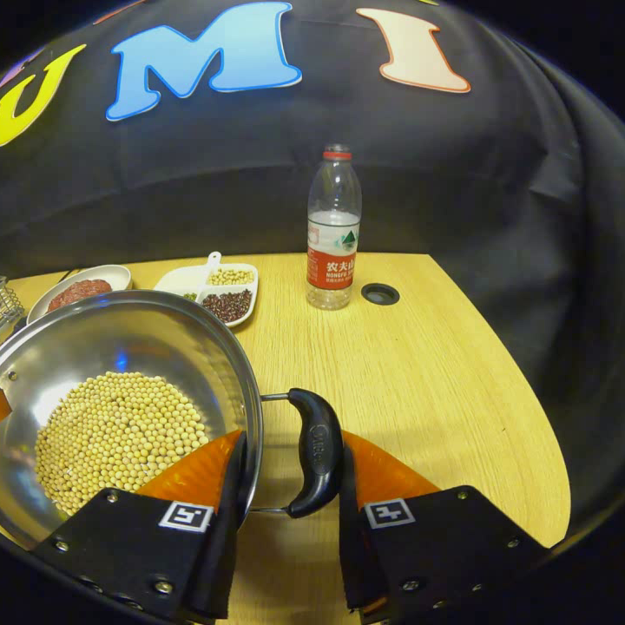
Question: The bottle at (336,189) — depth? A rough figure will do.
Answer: 26 cm.

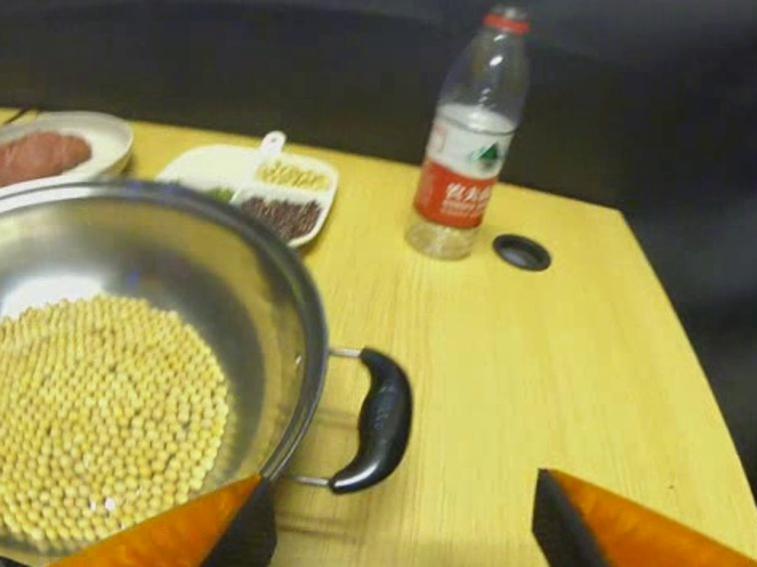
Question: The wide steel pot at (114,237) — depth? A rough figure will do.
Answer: 28 cm.

